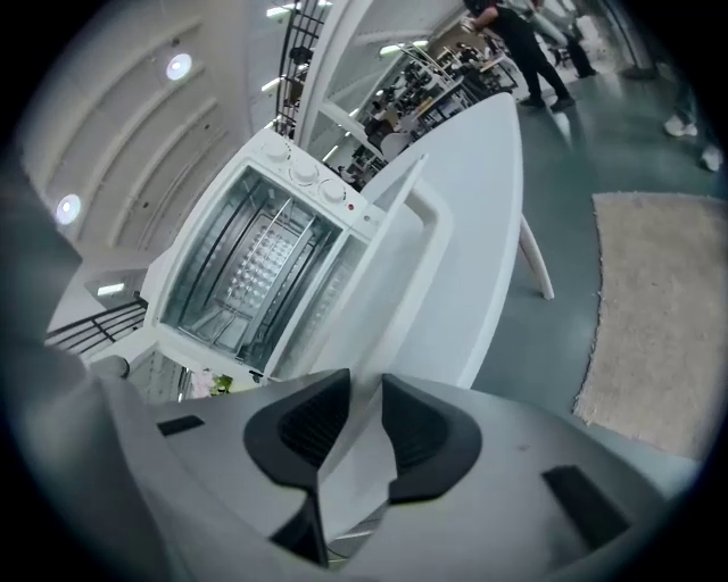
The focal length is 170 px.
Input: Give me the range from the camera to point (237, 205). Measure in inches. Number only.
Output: 11.1
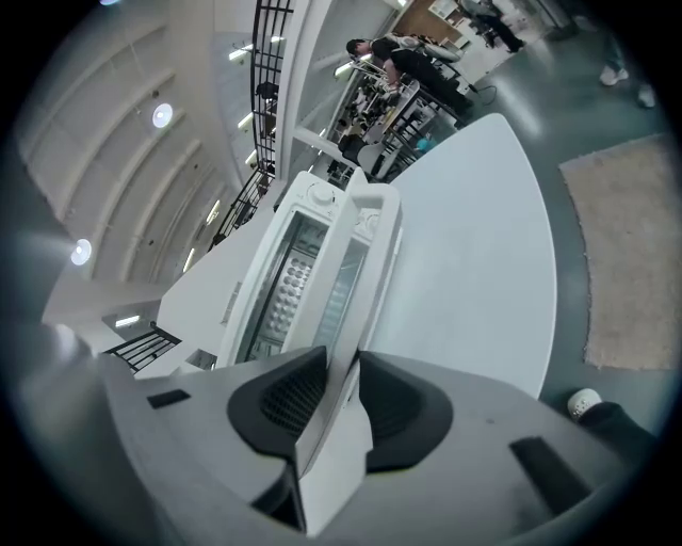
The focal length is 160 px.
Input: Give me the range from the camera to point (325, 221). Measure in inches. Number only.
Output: 11.5
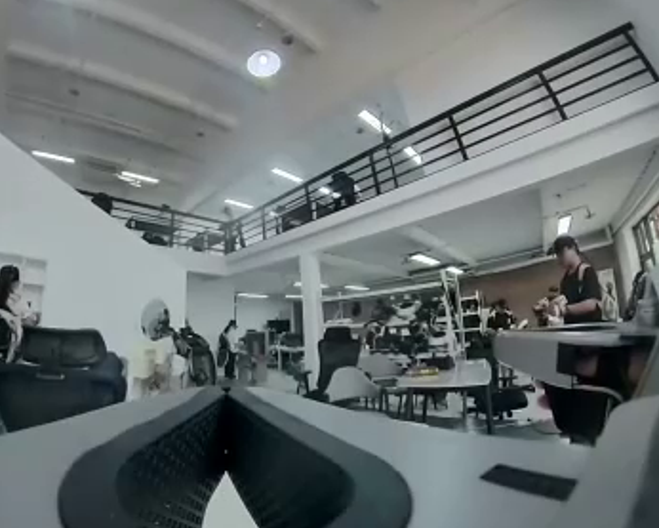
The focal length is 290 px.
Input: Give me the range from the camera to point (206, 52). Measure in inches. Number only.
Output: 169.9
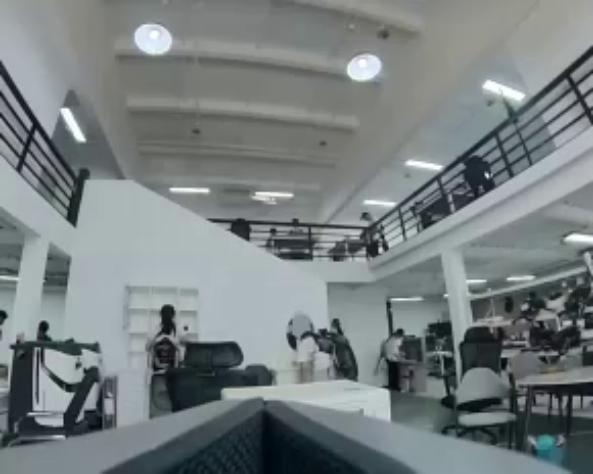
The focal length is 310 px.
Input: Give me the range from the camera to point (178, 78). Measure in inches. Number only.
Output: 230.2
